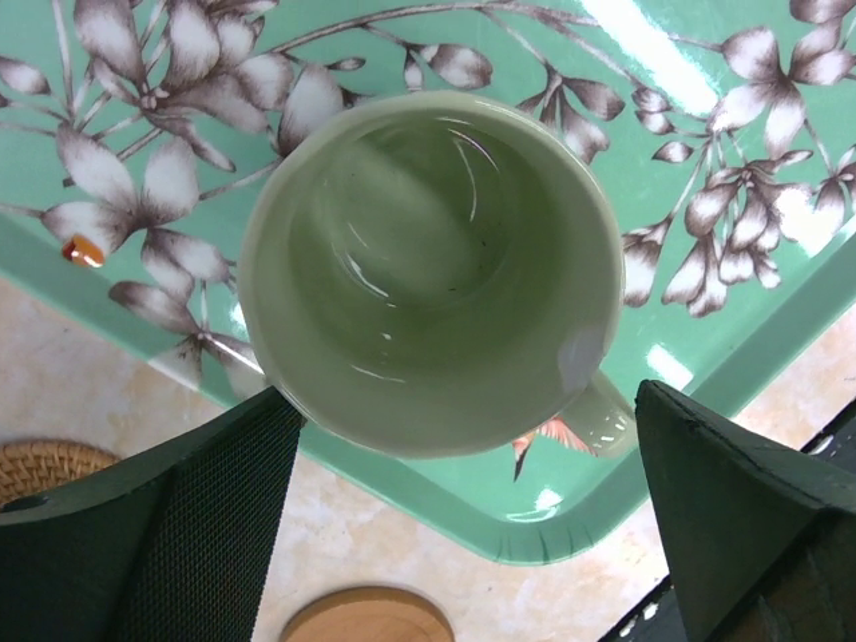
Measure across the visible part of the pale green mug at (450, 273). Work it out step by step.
Physical size ~ 8.5 cm
Opposite edges: (239, 277), (623, 271)
Apparent size = sqrt((623 - 239)**2 + (277 - 271)**2) = 384 px
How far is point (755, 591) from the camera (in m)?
0.09
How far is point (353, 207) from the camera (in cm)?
17.9
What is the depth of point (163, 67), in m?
0.18
